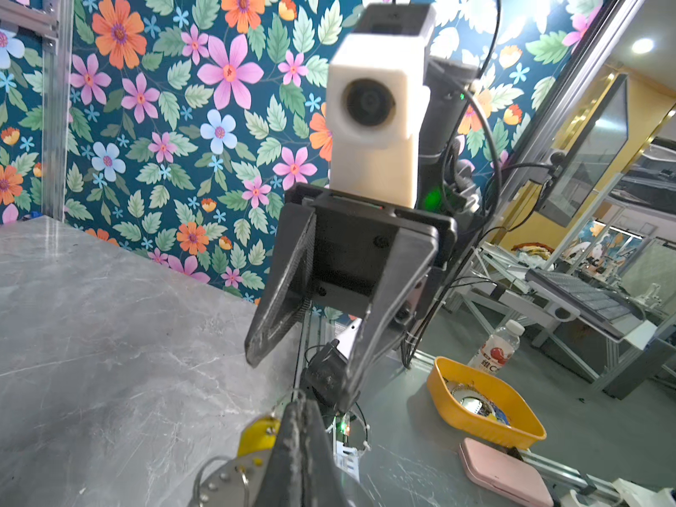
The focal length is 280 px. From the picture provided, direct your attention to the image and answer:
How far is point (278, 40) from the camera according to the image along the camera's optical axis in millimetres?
573

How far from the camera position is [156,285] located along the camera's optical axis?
60.6cm

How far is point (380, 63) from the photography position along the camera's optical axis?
10.8 cm

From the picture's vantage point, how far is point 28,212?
0.611m

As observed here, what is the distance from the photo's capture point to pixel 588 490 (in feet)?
2.217

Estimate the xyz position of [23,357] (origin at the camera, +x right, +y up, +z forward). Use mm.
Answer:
(-465, -143, 361)

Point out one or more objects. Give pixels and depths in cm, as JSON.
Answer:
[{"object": "bottle", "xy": [498, 347], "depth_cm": 83.1}]

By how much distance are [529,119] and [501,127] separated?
0.169ft

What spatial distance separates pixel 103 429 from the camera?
0.344 m

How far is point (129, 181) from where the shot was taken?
0.665m

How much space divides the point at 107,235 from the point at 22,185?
0.199 m

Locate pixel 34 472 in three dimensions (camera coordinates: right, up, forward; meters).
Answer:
(-0.346, -0.235, 0.279)

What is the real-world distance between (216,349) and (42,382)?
0.257 meters

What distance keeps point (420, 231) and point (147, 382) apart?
487 millimetres

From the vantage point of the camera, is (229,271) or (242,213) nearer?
(242,213)

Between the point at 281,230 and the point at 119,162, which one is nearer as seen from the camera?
the point at 281,230

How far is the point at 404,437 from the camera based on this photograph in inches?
22.62
